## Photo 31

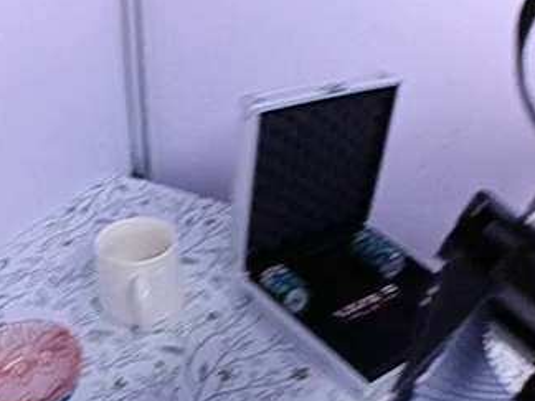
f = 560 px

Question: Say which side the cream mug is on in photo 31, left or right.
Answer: left

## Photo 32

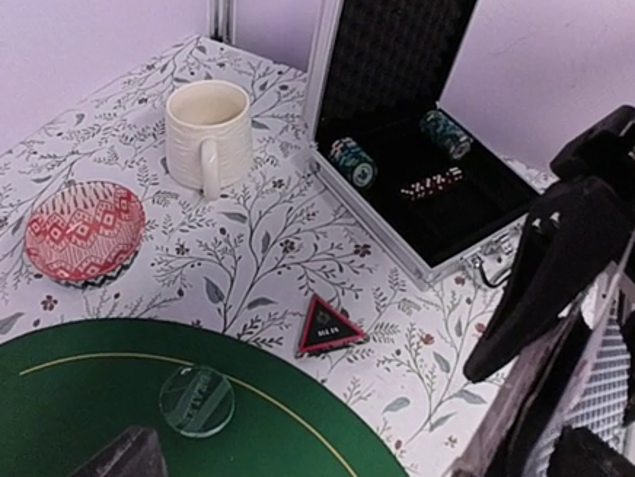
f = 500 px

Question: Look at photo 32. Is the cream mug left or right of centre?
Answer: left

